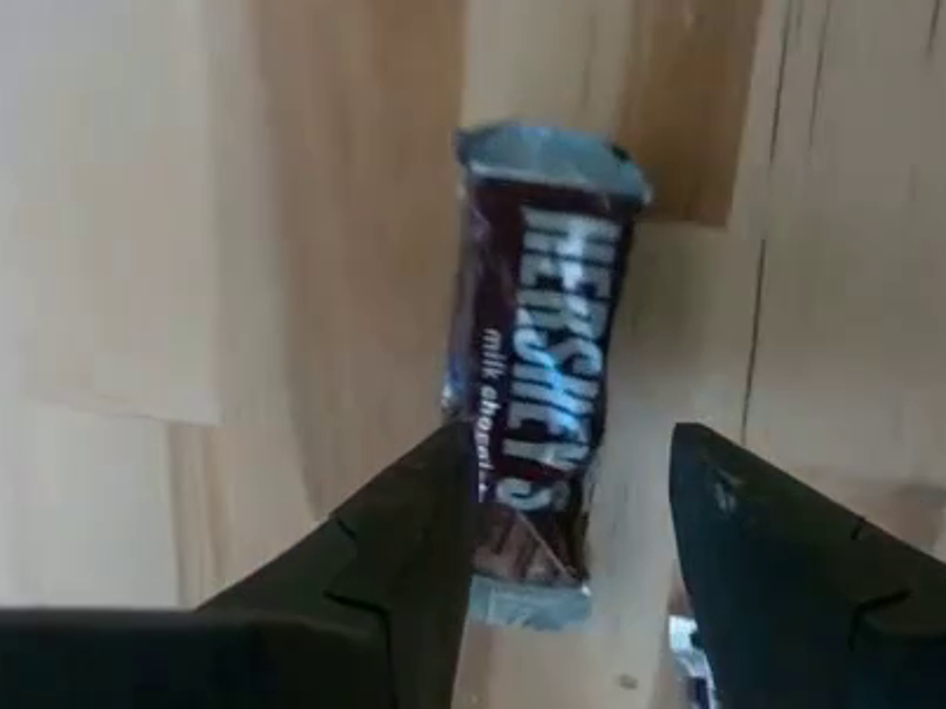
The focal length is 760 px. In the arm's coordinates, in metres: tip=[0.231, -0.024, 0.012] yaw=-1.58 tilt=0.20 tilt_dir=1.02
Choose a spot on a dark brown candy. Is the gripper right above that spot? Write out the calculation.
Dark brown candy: at (543, 381)
Going straight down, the gripper lands at: (590, 427)
Gap right in the image ~ -0.008 m
Gap up in the image ~ 0.008 m
Image right, in the arm's axes = (cos(yaw), sin(yaw)) = (cos(-1.58), sin(-1.58)) = (-0.009, -1.000)
Image up, in the arm's axes = (-sin(yaw), cos(yaw)) = (1.000, -0.009)
Move = gap right * image right + gap up * image up = -0.008 * (-0.009, -1.000) + 0.008 * (1.000, -0.009) = (0.008, 0.008) m
New position = tip + move = (0.231, -0.024) + (0.008, 0.008) = (0.239, -0.016) m
Distance to move = sqrt(0.008**2 + 0.008**2) = 0.011 m
Lined up (within 0.02 m)? 0.011 < 0.02, so yes
